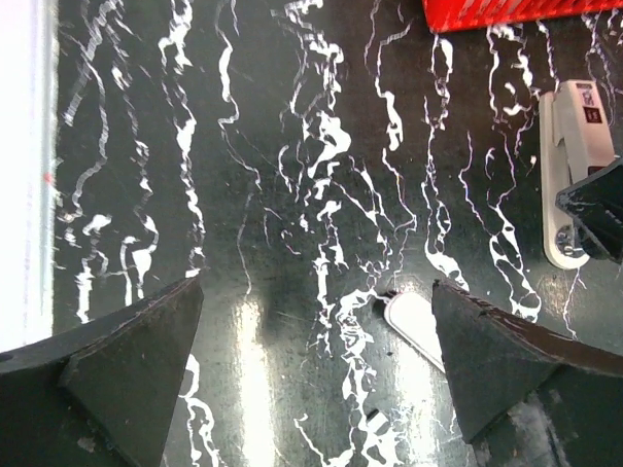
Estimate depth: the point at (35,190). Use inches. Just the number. 13.1
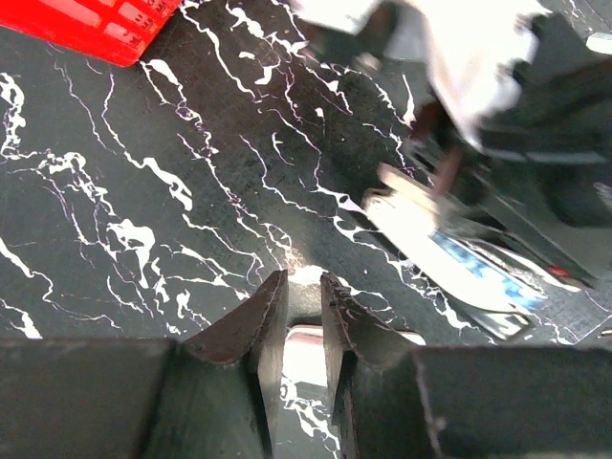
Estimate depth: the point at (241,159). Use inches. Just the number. 11.1
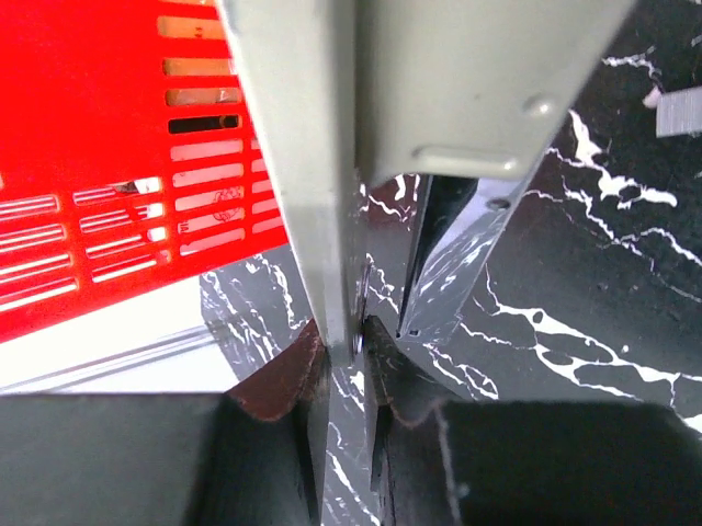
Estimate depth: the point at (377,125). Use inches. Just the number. 2.2
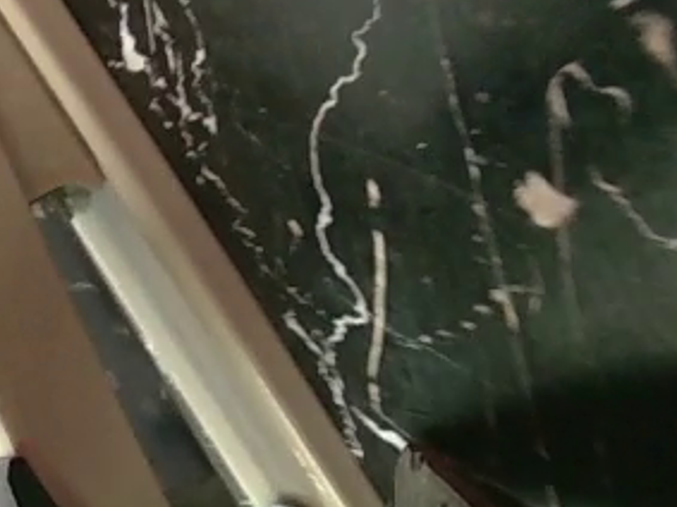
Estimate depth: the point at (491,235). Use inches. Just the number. 4.6
